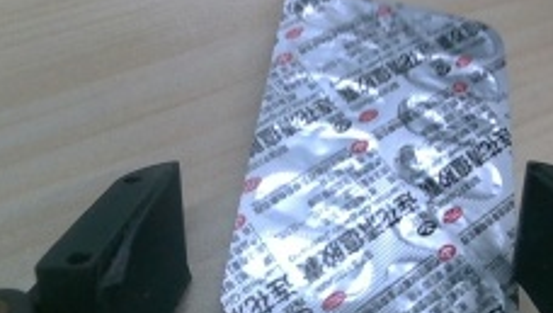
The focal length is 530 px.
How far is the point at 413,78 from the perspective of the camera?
0.415 feet

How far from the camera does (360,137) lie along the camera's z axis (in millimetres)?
118

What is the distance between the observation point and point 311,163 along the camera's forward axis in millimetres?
115

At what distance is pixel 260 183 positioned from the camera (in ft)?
0.37

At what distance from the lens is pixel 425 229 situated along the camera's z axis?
10.8cm

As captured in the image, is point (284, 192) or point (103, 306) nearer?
point (103, 306)

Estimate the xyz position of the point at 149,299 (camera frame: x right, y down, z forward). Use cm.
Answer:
(-1.8, 2.1, 7.7)

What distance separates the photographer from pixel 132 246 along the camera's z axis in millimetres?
73

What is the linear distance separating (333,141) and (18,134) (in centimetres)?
7.0

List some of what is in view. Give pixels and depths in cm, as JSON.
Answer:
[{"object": "silver foil blister pack", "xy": [382, 166], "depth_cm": 11.4}]

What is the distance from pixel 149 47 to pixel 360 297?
0.08 metres

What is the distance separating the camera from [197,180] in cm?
11.8

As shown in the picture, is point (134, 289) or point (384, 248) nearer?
point (134, 289)

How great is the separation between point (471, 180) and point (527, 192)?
25mm

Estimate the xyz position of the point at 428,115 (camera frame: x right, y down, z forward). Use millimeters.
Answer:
(35, -10, 121)

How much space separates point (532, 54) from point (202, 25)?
9.2 centimetres

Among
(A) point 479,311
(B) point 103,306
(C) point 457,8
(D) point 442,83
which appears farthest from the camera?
(C) point 457,8

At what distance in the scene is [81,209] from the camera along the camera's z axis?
11.3cm
